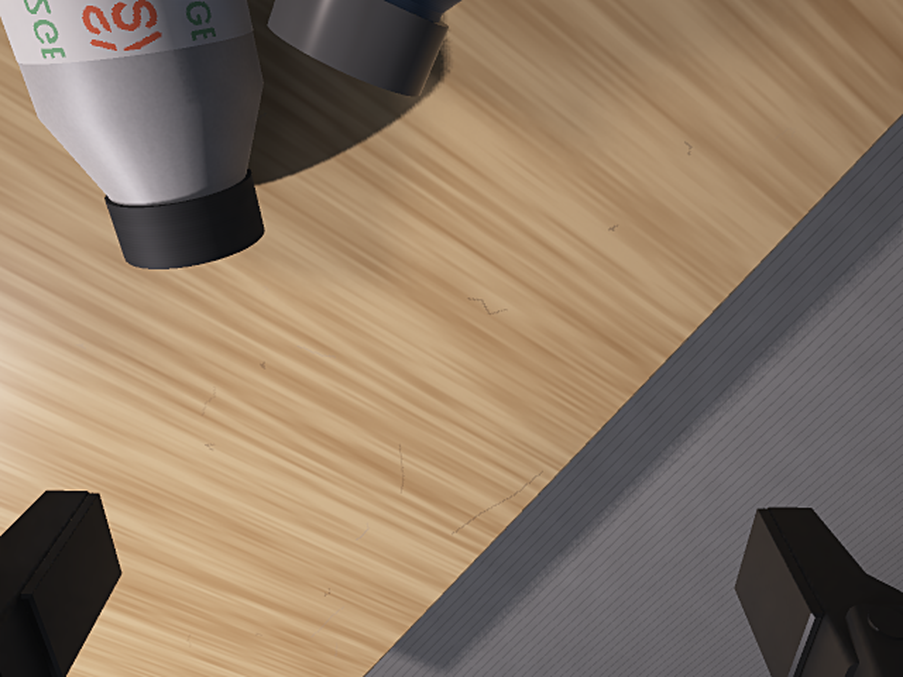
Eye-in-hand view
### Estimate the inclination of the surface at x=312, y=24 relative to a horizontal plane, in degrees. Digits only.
28

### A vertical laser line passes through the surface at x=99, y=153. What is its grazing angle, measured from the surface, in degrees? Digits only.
59

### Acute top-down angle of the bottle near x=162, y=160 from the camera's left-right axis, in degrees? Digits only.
85

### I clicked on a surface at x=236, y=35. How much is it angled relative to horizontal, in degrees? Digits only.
70

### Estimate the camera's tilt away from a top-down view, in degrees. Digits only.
29

